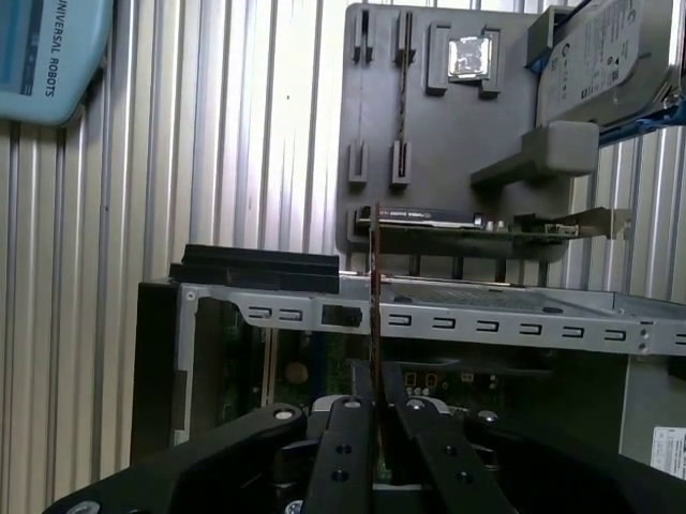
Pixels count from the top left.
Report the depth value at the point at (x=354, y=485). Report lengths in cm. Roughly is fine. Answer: 8 cm
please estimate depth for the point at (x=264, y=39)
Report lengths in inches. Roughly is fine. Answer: 14 in
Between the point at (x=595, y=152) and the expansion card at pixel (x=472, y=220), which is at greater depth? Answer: The expansion card at pixel (x=472, y=220)
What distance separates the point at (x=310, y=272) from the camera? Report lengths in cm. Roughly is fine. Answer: 23 cm
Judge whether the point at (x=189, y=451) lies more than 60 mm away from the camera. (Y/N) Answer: Y
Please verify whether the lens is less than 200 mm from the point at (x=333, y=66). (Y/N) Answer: N
